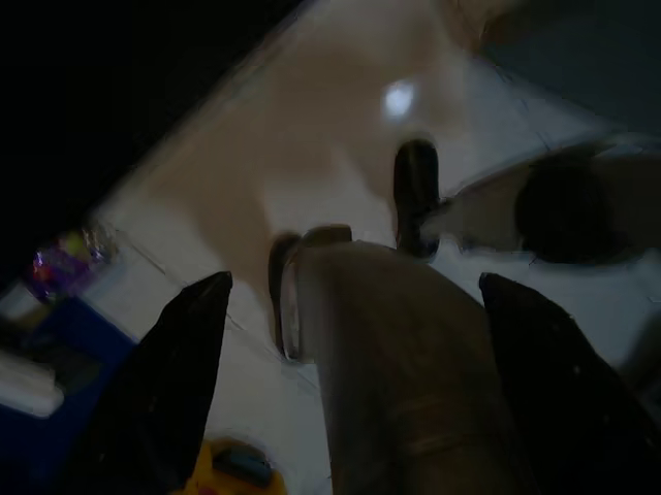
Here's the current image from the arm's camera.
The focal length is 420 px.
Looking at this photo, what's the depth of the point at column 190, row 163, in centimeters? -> About 60.7 centimeters.
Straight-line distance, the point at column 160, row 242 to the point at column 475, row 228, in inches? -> About 17.0 inches.
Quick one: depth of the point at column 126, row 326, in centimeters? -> About 61.8 centimeters.
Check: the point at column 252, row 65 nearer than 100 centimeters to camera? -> Yes.
